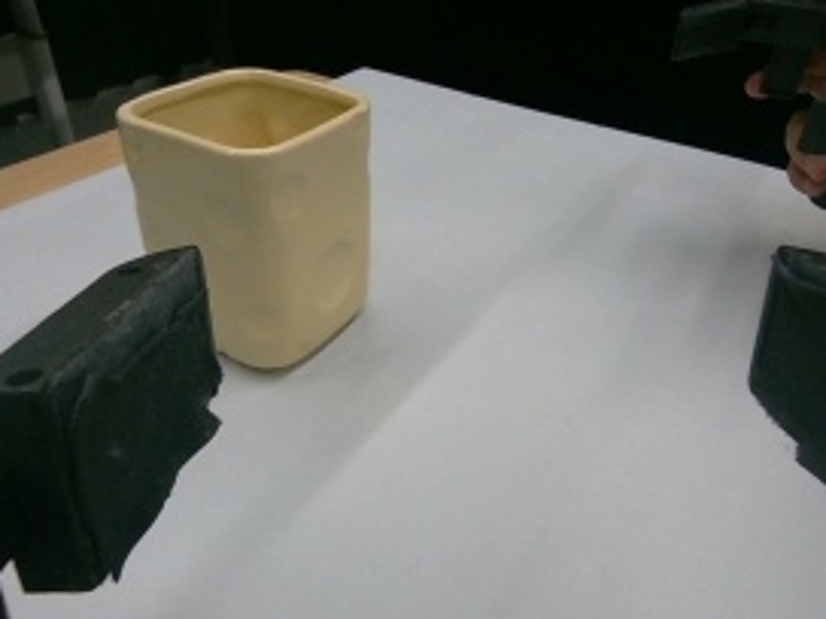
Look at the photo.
The range from the camera to the cup is 10 in.
The width of the cup is 4 in.
